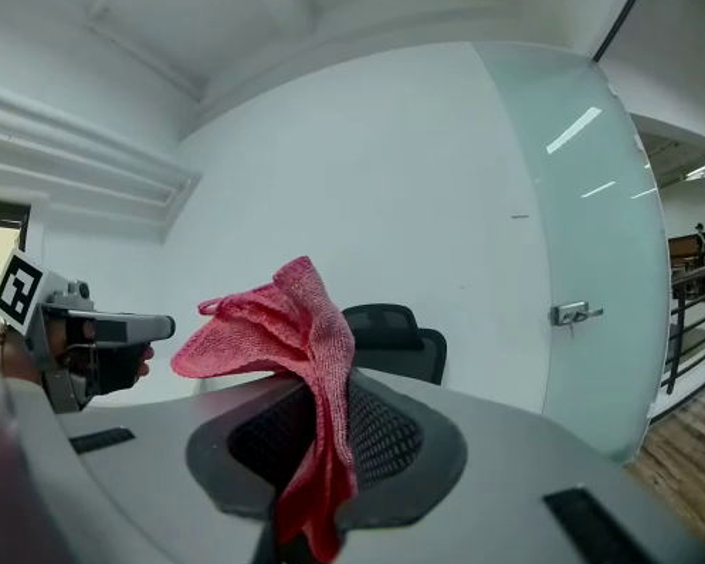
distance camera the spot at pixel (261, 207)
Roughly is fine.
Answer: The depth is 110 cm.
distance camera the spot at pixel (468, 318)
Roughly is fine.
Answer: The depth is 86 cm.
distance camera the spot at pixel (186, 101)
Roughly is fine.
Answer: The depth is 129 cm.
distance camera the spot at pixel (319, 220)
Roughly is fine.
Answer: The depth is 102 cm.
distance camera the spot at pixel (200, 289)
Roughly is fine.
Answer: The depth is 124 cm.
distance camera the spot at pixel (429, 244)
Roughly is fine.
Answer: The depth is 90 cm.
